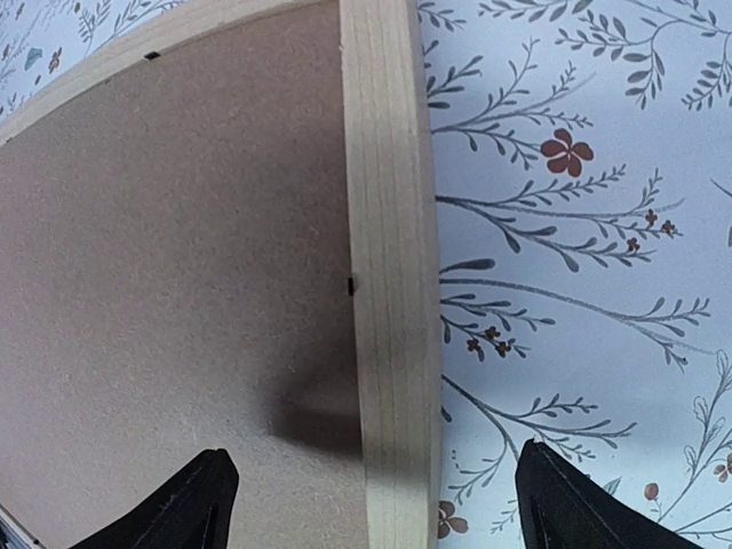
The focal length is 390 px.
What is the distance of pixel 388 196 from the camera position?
91 mm

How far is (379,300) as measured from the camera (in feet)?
0.313

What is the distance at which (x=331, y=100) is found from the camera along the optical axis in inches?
3.62

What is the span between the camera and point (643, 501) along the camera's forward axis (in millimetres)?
96

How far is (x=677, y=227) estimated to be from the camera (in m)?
0.090

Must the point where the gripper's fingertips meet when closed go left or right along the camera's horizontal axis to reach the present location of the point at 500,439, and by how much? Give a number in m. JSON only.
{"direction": "right", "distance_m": 0.040}

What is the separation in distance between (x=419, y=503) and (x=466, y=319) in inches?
2.20

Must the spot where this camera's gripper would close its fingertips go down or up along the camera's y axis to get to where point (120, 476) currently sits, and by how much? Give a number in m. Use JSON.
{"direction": "down", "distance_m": 0.037}

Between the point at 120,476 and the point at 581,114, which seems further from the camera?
the point at 120,476

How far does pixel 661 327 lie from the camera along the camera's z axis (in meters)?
0.093

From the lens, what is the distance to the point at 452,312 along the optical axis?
0.111 m

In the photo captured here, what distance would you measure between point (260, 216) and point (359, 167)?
31mm

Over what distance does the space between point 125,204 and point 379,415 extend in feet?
0.353

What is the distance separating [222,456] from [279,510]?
0.041m

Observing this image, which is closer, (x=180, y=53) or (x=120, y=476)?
(x=180, y=53)

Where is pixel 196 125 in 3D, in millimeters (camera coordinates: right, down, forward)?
(-52, -44, 104)

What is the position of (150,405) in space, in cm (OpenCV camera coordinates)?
(-7.9, 4.8, 12.1)

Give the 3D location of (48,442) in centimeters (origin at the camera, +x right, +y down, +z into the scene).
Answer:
(-17.4, 9.2, 14.9)

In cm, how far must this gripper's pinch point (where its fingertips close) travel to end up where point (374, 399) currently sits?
2.0

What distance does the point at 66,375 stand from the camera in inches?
5.32

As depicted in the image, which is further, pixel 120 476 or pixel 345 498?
pixel 120 476

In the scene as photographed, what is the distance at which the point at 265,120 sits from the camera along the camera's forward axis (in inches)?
3.86

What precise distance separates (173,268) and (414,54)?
94 mm

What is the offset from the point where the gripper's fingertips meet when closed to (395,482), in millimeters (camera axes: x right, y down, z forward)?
(6, 7, 6)
